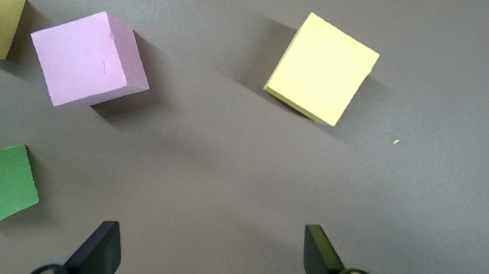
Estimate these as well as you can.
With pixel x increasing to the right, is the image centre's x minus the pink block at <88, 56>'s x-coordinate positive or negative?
Positive
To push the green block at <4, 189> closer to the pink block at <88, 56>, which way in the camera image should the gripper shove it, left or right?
Right
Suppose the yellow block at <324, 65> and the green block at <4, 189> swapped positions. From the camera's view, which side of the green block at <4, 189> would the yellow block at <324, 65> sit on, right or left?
Left
